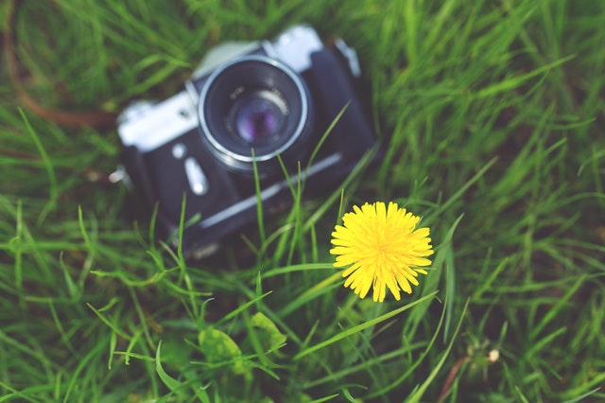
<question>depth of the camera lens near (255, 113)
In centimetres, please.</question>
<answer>Roughly 44 centimetres.</answer>
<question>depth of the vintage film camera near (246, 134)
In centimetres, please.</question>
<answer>Roughly 44 centimetres.</answer>
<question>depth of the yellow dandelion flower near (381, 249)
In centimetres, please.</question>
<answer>Roughly 35 centimetres.</answer>
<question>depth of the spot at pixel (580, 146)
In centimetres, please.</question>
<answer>Roughly 48 centimetres.</answer>
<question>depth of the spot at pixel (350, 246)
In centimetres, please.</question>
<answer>Roughly 35 centimetres.</answer>
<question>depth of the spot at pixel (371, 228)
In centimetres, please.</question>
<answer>Roughly 35 centimetres.</answer>
